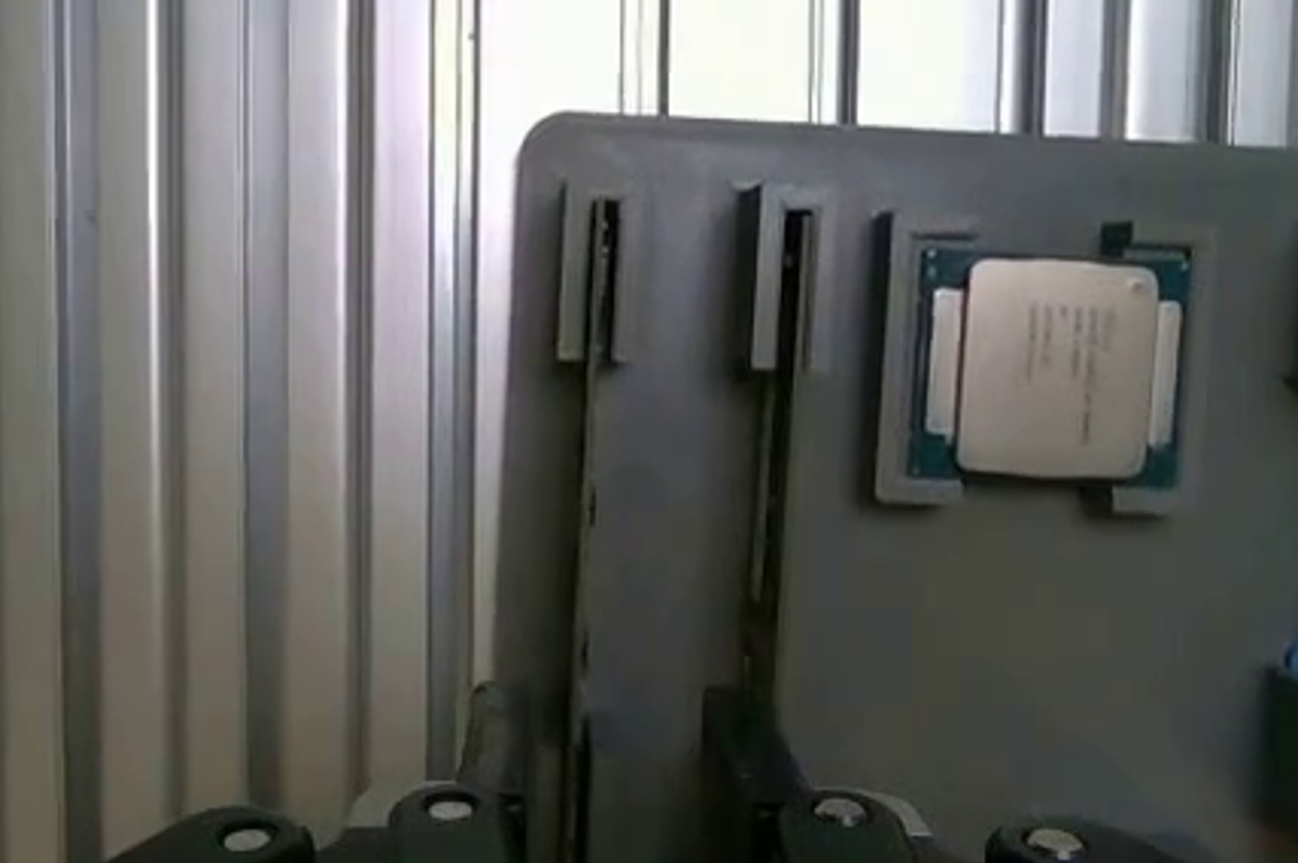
Operator: gripper aperture needed for the silver processor chip?
Robot: The silver processor chip: about 3.8 cm.
Operator: Camera-to-silver processor chip range?
Robot: That's 23.1 cm.
